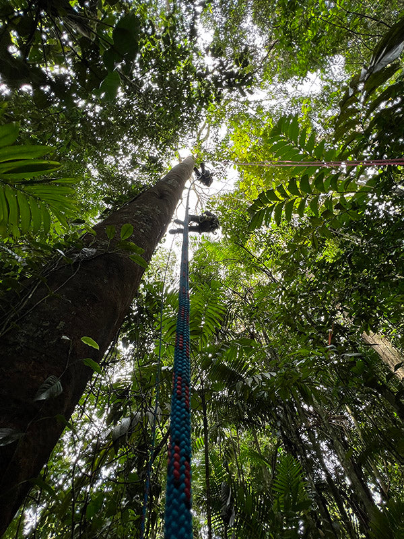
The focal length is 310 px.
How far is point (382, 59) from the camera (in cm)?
132.9
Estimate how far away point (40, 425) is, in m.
1.182
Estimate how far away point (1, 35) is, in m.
1.525
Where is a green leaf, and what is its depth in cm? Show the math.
Location: (127, 35)
Edge pixels: (126, 54), (129, 13)
Span in the image = sqrt((129 - 126)**2 + (54 - 13)**2) = 41 px
True span ~ 20.0 cm
Depth = focal length * true span / span in the image = 310 * 20.0 / 41 = 151.2 cm
